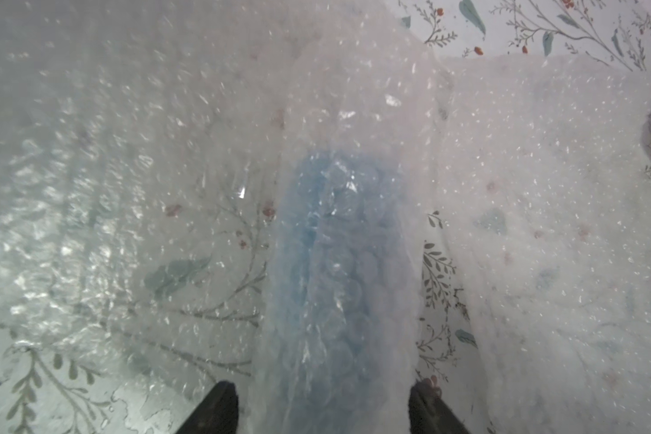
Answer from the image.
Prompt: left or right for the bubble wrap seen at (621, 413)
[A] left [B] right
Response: [B]

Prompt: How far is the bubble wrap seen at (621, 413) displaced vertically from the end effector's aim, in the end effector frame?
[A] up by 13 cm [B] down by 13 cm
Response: [B]

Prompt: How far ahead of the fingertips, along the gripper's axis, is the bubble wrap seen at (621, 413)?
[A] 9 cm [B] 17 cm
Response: [A]

